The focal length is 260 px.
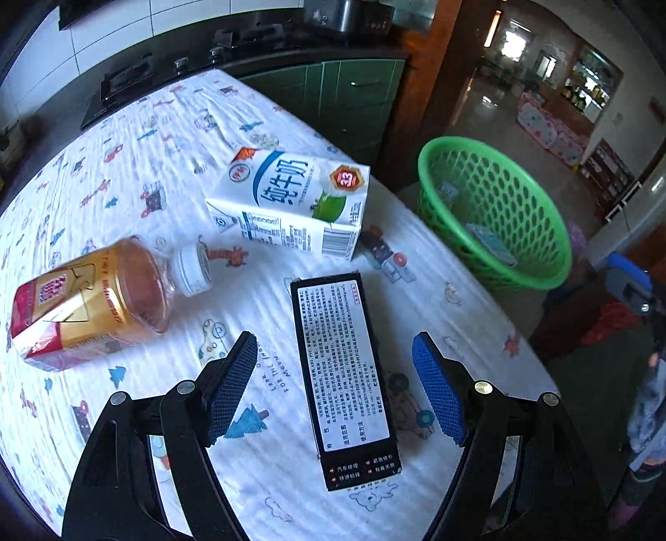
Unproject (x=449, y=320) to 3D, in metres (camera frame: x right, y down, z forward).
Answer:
(0.082, 0.037, 0.169)

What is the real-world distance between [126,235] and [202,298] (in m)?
0.108

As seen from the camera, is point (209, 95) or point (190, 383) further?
point (209, 95)

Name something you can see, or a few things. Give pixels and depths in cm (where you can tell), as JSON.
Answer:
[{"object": "tea bottle", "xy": [96, 299]}, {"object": "black box", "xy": [343, 374], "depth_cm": 12.9}, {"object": "patterned cloth", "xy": [174, 136], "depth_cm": 24.6}, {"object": "green basket", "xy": [499, 213], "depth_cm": 40.0}, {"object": "white milk carton", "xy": [291, 203], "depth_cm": 15.6}]

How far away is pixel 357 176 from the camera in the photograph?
0.174 m

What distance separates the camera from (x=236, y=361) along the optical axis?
0.086 metres

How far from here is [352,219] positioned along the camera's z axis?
156mm

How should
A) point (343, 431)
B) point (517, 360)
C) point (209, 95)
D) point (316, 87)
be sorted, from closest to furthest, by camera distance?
point (343, 431)
point (517, 360)
point (209, 95)
point (316, 87)

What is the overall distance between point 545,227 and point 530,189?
0.070m

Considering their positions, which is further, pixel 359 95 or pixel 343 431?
pixel 359 95

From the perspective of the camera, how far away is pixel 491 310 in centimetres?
17.6

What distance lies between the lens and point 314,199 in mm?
161

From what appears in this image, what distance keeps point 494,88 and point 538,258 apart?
17.120ft

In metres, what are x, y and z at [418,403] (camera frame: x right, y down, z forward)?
(0.052, 0.084, 0.139)

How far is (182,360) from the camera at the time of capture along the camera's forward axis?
0.443ft

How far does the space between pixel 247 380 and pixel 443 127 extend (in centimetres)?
134.9

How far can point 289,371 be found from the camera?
0.142 m

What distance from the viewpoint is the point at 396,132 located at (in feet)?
3.409
